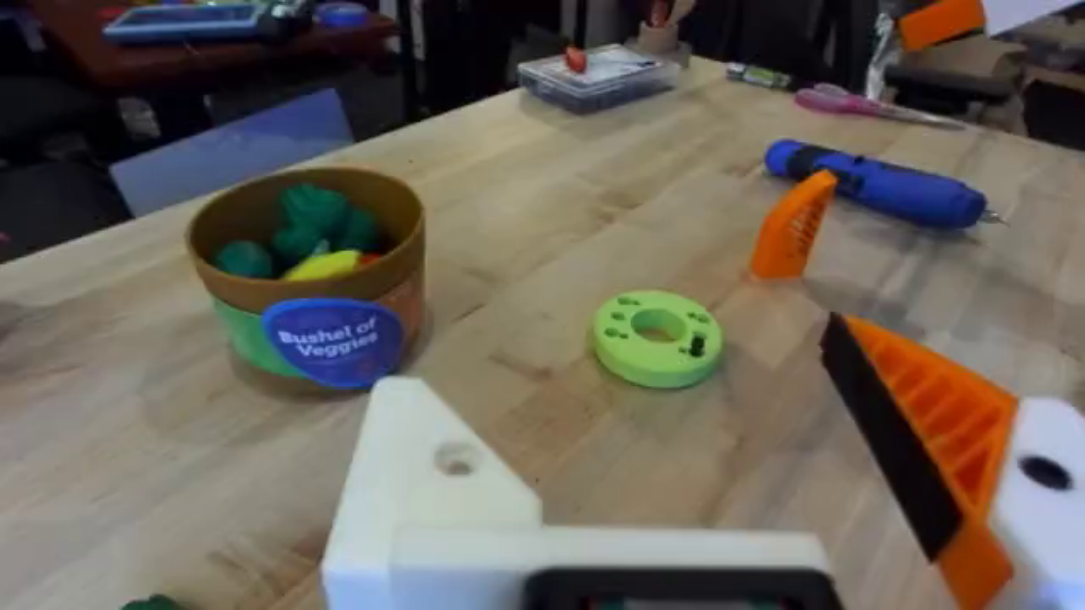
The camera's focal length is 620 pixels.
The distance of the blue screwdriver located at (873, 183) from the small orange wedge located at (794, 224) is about 177 mm.
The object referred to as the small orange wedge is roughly 87 mm long.
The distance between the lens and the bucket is 334 mm.
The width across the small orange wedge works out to 42 mm.
